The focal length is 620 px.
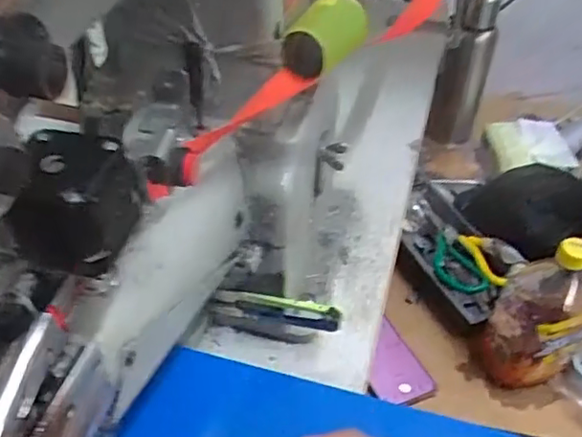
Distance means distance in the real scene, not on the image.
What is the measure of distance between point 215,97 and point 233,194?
6.3cm

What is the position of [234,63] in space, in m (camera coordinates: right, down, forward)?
(-0.036, -0.098, 0.395)

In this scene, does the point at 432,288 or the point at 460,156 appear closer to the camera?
the point at 432,288

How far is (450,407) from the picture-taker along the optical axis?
28.94 inches

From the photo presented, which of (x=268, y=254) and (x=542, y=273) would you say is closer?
(x=268, y=254)

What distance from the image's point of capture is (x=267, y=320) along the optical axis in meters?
0.492

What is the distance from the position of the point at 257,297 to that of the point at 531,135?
71.5 centimetres

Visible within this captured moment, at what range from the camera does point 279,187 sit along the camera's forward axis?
0.421 m

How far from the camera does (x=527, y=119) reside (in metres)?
1.068

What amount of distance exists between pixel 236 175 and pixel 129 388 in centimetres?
15.8

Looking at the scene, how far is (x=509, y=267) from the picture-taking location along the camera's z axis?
80.3 cm

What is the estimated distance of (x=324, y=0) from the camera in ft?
1.379

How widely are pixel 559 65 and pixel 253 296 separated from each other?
122.6 centimetres

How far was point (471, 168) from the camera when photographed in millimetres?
1066

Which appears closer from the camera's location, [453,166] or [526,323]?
[526,323]

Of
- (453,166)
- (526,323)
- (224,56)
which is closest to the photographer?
(224,56)

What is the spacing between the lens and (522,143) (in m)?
1.015

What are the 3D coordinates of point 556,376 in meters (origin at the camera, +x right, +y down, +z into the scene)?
(0.321, 0.191, 0.761)

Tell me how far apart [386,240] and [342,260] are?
0.181ft

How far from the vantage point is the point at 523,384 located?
0.749m

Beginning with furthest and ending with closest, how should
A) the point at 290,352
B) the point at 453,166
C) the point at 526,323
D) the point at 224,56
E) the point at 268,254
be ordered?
the point at 453,166
the point at 526,323
the point at 290,352
the point at 268,254
the point at 224,56

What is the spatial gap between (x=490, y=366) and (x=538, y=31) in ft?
2.978

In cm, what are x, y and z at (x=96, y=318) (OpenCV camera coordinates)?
(-9.9, 5.1, 30.7)
